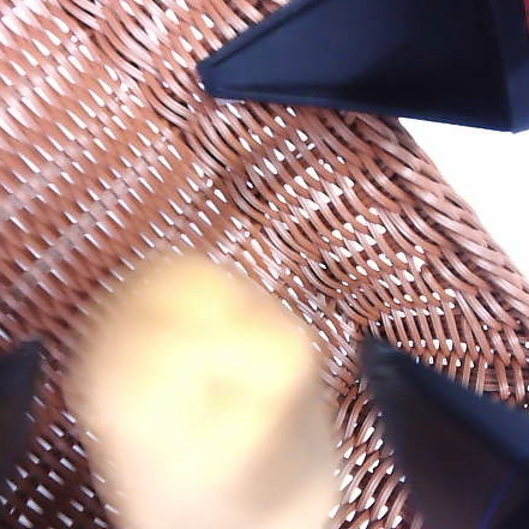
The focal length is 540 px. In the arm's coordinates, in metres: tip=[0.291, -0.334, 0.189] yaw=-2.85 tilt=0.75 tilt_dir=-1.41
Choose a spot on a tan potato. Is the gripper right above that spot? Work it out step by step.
Tan potato: at (203, 408)
Spot straight below the gripper: (186, 377)
Offset right in the image ≈ 0.006 m
Offset up in the image ≈ -0.009 m
Image right, in the arm's axes = (cos(yaw), sin(yaw)) = (cos(-2.85), sin(-2.85)) = (-0.958, -0.287)
Image up, in the arm's axes = (-sin(yaw), cos(yaw)) = (0.287, -0.958)
Move = offset right · image right + offset up · image up = 0.006 · (-0.958, -0.287) + (-0.009) · (0.287, -0.958) = (-0.008, 0.007) m
New position = tip + move = (0.291, -0.334) + (-0.008, 0.007) = (0.283, -0.327) m
Length of the move = √((-0.008)² + 0.007²) = 0.011 m
Lined up (within 0.02 m)? 0.011 < 0.02, so yes
